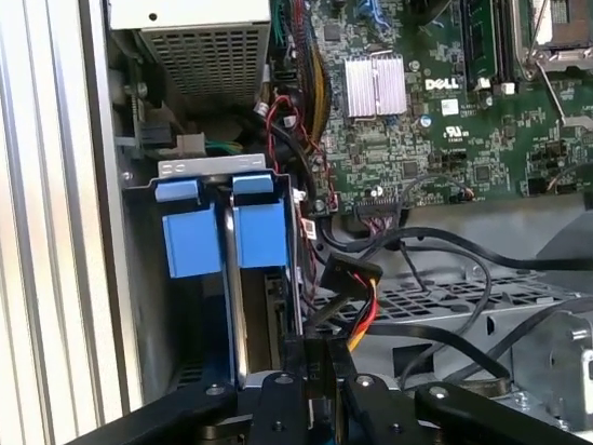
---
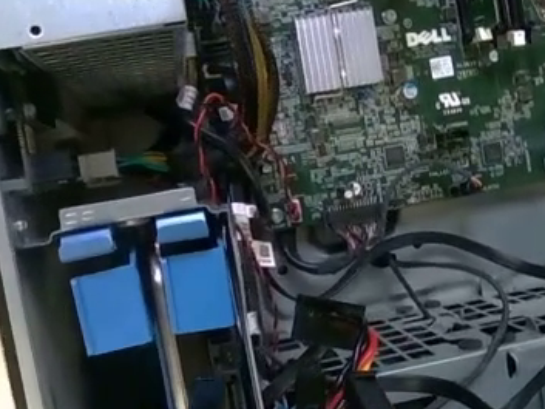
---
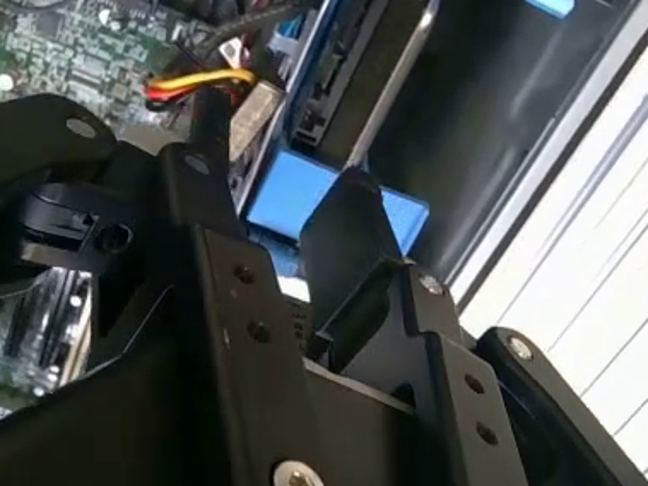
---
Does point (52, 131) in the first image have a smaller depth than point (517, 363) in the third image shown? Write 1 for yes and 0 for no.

0

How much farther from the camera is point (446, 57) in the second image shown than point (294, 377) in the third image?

273 mm

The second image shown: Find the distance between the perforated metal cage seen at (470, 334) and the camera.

303 mm

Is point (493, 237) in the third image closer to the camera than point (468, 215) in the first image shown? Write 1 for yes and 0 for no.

1

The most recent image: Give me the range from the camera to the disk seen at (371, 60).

188 mm

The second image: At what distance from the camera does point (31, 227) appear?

197 mm

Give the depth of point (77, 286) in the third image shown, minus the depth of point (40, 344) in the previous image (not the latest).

191 mm

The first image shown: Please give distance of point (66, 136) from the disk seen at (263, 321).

232 mm

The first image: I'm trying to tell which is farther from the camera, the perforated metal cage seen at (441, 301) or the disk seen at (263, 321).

The perforated metal cage

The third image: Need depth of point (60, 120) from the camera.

104 mm

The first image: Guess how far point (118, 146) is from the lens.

165 mm

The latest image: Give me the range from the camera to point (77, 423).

69 mm

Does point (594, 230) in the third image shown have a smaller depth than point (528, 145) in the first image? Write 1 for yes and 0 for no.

0

